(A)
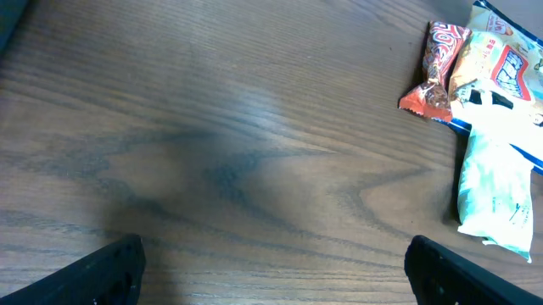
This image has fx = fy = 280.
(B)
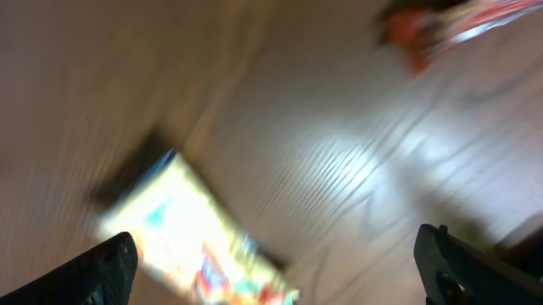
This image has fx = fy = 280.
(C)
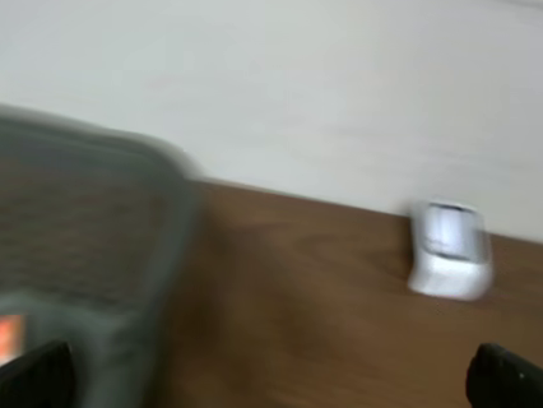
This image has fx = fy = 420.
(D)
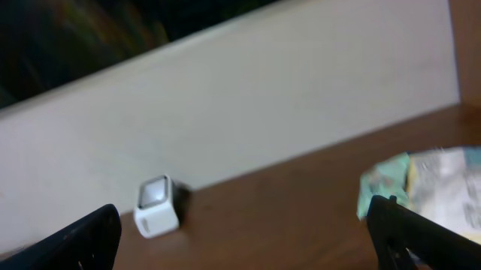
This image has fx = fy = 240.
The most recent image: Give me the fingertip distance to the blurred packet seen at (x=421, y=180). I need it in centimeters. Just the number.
40
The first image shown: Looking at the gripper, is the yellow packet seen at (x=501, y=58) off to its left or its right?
right
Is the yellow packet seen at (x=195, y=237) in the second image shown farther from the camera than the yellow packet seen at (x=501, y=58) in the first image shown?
no
